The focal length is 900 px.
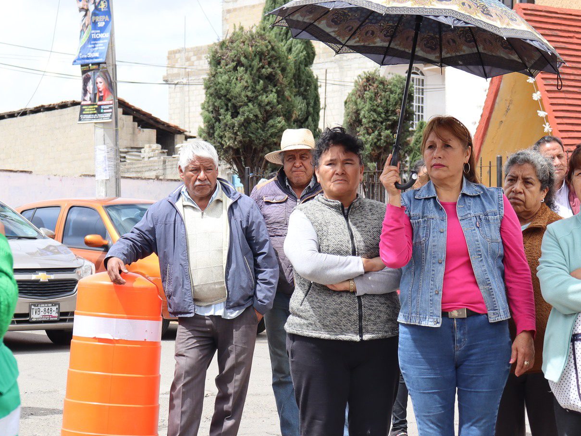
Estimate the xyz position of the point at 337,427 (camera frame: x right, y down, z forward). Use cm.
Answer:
(23, 101, 435)

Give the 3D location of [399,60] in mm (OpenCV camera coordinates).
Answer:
(641, -931, 5351)

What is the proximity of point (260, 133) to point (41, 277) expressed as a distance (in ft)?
57.3

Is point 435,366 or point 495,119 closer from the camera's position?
point 435,366

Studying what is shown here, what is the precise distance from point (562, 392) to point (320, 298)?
3.83ft

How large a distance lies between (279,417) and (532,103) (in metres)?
10.4

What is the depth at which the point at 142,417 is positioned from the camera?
16.7 feet

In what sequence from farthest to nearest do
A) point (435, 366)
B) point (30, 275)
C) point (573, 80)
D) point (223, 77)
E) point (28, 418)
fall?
point (223, 77) > point (573, 80) > point (30, 275) > point (28, 418) > point (435, 366)

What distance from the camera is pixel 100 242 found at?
32.7 ft

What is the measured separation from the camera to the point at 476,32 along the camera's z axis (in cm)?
483

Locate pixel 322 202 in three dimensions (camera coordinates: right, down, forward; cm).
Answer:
(16, -8, 457)

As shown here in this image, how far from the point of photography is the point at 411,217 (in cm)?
422

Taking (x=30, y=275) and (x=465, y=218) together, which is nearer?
(x=465, y=218)

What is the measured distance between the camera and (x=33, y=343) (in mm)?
11011

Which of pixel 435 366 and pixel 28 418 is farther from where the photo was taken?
pixel 28 418

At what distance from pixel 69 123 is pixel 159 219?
3075 centimetres

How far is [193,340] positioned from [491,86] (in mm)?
9592

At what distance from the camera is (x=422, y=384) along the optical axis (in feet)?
13.3

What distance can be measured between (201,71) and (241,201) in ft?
128

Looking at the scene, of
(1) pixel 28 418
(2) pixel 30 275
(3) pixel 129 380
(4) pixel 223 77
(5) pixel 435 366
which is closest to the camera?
(5) pixel 435 366

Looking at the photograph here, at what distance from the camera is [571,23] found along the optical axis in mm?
14822

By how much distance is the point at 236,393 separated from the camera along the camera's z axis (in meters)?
5.49

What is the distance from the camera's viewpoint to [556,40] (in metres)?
14.4
